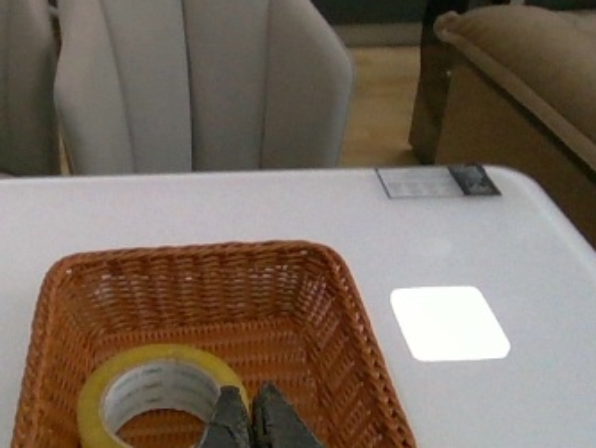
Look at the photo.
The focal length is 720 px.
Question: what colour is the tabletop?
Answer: White, slightly greyish

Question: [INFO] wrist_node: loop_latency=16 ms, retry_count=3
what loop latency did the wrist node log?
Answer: The logged loop latency is 16 ms.

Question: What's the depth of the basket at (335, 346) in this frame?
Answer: From the viewpoint of this photo, the basket at (335, 346) is 55.0 centimetres away.

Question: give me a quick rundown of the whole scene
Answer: A brown woven basket sits on a white table with a roll of yellowish tape inside it, and dark gripper fingers show at the bottom edge. A bright white square and a grey-and-black strip are on the table to the right. Behind the table are grey upholstered seat backs and a brown padded piece of furniture.

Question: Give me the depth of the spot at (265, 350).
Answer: From the viewpoint of this photo, the spot at (265, 350) is 57.9 centimetres away.

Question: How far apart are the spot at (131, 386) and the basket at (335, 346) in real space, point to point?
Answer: Straight-line distance, the spot at (131, 386) to the basket at (335, 346): 16.0 centimetres.

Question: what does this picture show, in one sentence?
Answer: A gripper's view of a woven basket on a table, with a roll of tape inside it and furniture in the background.

